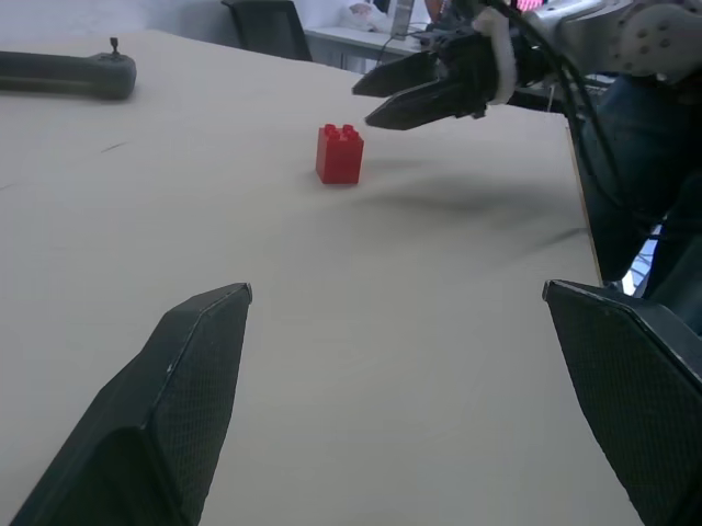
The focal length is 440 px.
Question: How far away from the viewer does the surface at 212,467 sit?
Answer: Somewhere near 74 mm.

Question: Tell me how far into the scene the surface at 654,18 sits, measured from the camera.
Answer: Somewhere near 297 mm.

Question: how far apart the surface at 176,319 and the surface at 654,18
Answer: 376 mm or so.

